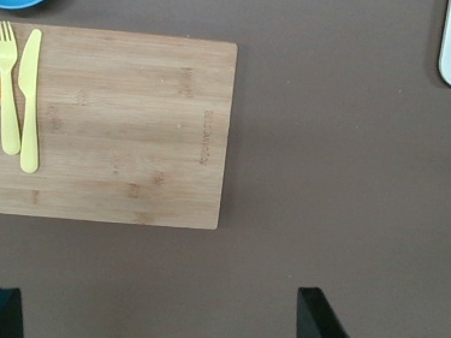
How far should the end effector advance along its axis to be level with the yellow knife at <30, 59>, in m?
0.391
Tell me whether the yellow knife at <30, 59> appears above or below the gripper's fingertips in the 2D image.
above
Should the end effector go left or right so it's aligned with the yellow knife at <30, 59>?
left
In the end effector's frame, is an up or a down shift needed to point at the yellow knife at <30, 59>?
up
